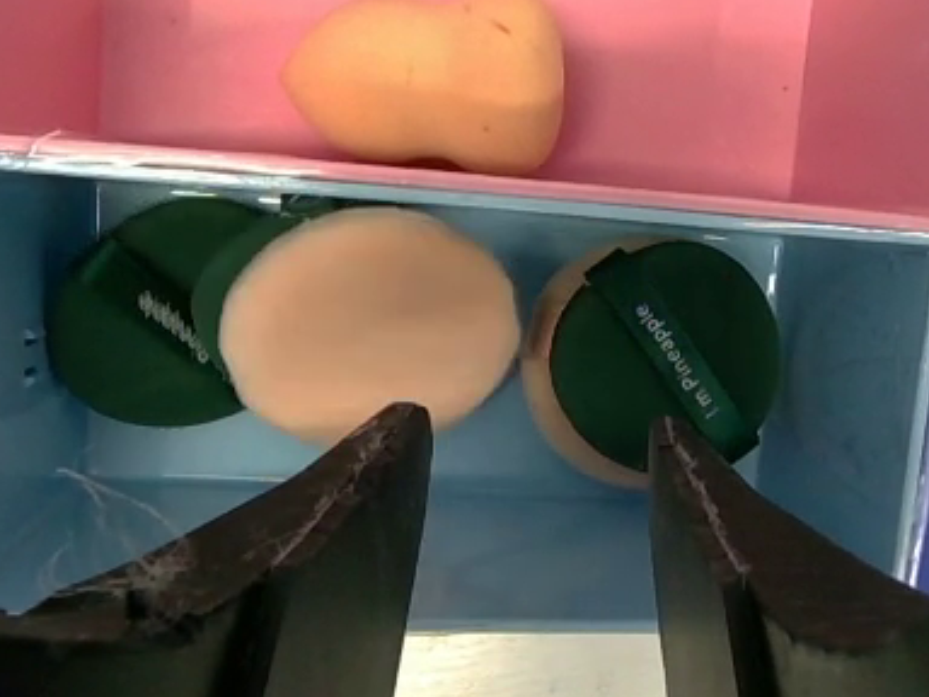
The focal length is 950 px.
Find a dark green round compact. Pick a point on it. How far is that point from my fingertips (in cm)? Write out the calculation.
Where the fingertips would meet: at (532, 434), depth ≈ 14.9 cm
Dark green round compact: at (664, 332), depth ≈ 20.3 cm
Ahead = object depth − fingertip depth = 20.3 − 14.9 = 5.4 cm
Right of the fingertips ≈ 2.6 cm
Down from the fingertips ≈ -1.6 cm
Straight-line distance = √(ahead² + right² + down²) = √(5.4² + 2.6² + (-1.6)²) = 6.2 cm
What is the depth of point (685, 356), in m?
0.205
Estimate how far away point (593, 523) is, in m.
0.214
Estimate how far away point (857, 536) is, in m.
0.186
